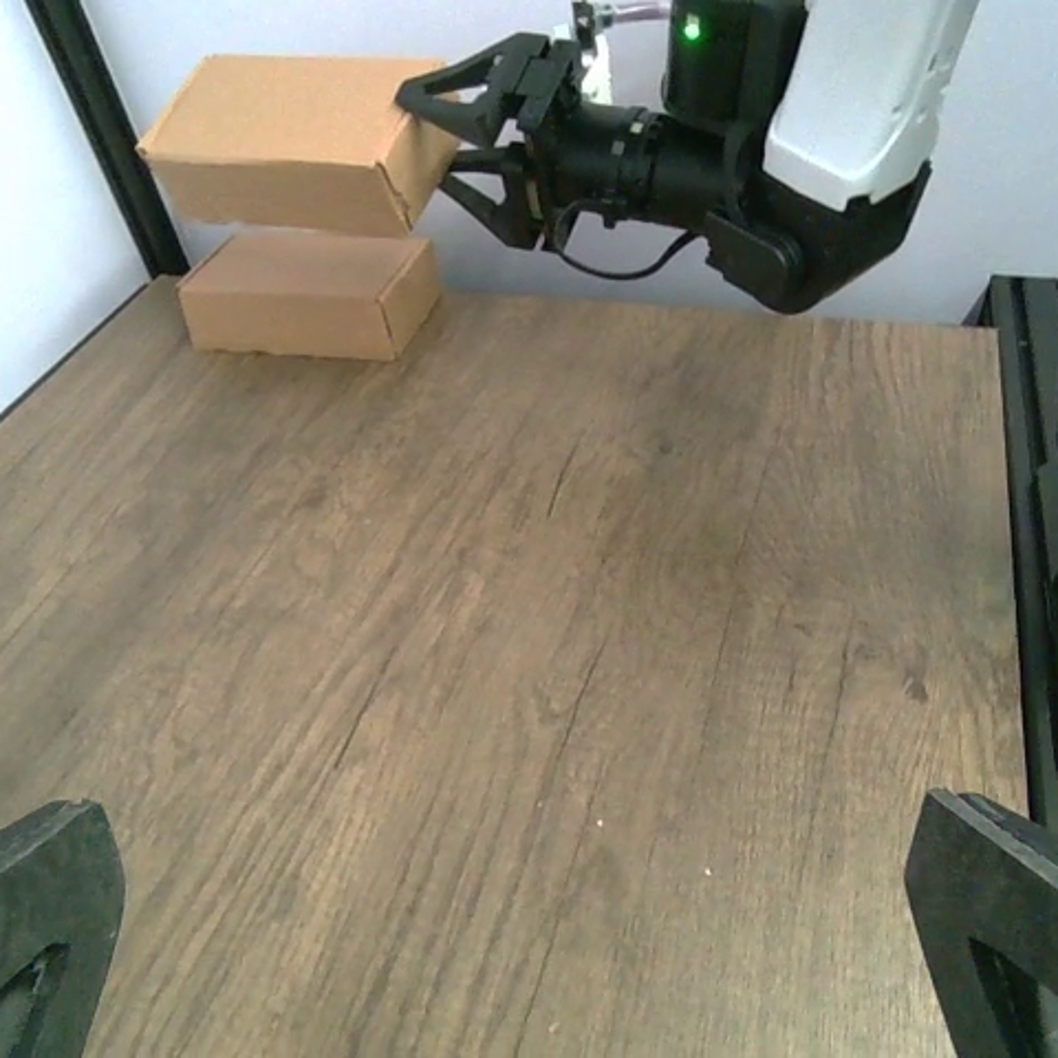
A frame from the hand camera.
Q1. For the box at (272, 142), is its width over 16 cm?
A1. No.

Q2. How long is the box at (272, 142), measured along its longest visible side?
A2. 19.9 cm.

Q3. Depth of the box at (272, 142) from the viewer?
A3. 50.3 cm.

